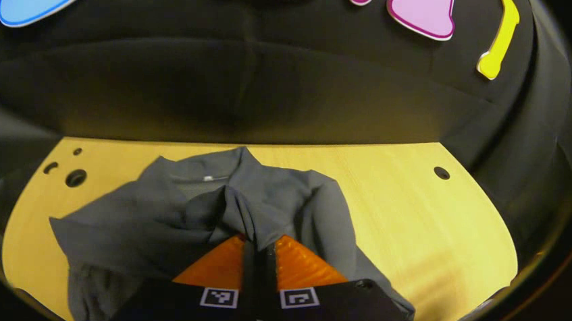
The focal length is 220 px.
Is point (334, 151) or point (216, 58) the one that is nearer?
point (216, 58)

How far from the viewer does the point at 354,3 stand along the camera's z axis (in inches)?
6.99

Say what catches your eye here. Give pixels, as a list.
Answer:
- sleeve (330, 219)

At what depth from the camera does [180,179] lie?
1.033ft

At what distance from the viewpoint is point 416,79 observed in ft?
0.962

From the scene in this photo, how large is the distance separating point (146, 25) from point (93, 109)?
209 mm

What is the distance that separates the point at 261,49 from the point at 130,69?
0.575 ft

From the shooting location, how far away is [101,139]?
1.174ft

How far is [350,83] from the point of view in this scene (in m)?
0.289

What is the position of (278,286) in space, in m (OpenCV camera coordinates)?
(-0.001, 0.066, 0.083)

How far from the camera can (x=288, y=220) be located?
0.289 m

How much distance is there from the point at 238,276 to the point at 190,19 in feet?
0.855

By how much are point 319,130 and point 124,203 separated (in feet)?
1.164

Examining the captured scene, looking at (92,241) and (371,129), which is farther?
(371,129)

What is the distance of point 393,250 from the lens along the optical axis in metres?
0.275

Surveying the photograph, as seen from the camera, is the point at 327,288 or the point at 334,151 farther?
the point at 334,151

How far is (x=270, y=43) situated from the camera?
0.215 metres

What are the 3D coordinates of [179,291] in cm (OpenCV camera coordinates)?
(-4.1, 6.4, 6.6)
